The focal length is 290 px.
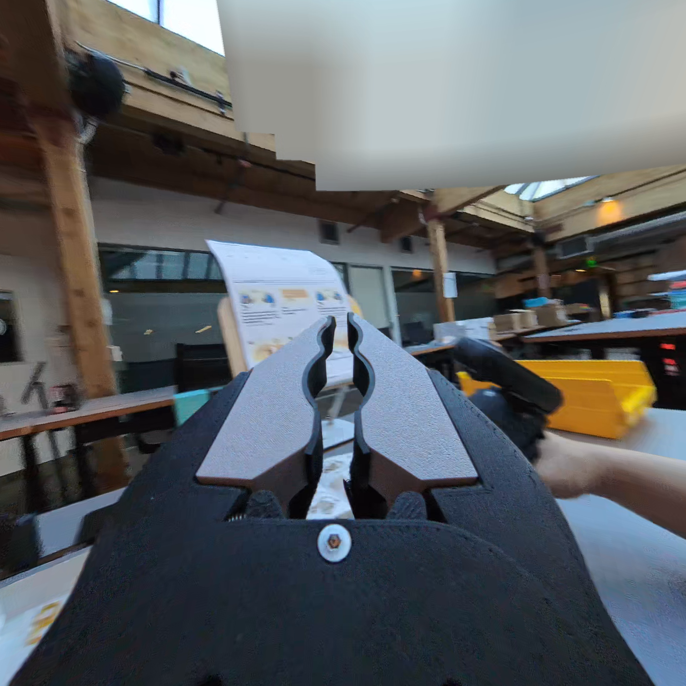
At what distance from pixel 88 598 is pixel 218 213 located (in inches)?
189.87

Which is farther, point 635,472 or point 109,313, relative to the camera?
point 109,313

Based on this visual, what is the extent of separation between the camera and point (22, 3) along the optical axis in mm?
1492

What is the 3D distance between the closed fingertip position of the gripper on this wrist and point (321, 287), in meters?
0.566

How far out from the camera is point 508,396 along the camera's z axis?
273 mm

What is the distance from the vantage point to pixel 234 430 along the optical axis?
7.6 centimetres

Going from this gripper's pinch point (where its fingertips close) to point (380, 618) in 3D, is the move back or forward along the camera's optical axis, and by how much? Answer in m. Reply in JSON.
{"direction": "back", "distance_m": 0.111}

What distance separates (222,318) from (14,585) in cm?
40.4

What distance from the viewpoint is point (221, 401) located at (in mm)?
85

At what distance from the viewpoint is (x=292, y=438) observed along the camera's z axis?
7.3 cm

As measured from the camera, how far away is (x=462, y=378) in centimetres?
68.1

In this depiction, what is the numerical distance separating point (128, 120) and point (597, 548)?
170.57 inches

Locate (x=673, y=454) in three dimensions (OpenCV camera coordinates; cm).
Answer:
(47.3, 16.0, 41.2)

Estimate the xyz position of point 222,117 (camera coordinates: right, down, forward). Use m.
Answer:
(-1.219, -2.292, 2.919)

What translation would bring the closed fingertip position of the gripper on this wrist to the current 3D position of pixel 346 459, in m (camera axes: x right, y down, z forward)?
(0.006, 0.215, 0.343)

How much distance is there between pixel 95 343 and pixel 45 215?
101.30 inches

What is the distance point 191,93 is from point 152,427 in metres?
3.092

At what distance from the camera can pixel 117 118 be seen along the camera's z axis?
9.412ft

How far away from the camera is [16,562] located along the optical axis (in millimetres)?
336

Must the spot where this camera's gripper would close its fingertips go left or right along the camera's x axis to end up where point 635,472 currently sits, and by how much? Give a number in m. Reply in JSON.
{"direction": "right", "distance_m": 0.260}

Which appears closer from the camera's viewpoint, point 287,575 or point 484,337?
point 287,575

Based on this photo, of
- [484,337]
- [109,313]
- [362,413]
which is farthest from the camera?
[484,337]

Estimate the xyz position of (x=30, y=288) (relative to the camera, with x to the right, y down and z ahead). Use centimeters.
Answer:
(-361.6, -63.5, 333.5)

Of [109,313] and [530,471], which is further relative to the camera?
[109,313]

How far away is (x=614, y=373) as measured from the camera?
0.616m

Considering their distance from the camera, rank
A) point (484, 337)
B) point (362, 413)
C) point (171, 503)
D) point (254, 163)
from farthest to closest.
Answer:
point (254, 163) → point (484, 337) → point (362, 413) → point (171, 503)

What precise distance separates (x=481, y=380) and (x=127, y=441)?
3623 millimetres
